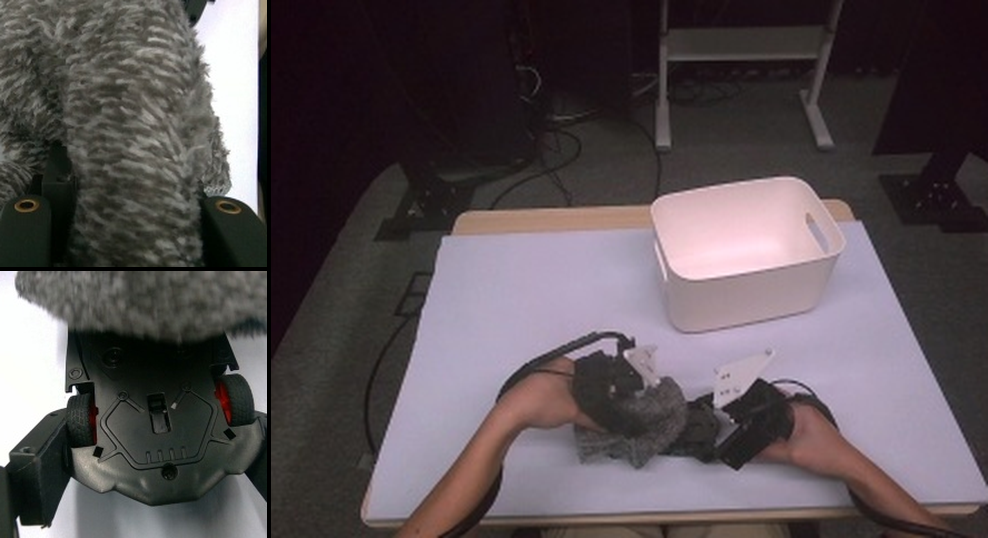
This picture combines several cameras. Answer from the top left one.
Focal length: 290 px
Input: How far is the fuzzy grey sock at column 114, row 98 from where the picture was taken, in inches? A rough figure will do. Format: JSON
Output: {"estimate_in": 3}
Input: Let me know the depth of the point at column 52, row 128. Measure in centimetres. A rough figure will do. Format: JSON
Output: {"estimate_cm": 9}
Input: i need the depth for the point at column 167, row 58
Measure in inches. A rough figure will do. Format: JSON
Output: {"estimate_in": 3}
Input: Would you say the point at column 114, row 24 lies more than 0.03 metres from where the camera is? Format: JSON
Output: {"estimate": true}
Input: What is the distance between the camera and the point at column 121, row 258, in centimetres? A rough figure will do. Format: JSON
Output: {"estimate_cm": 6}
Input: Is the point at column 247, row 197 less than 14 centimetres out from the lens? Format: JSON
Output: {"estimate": false}
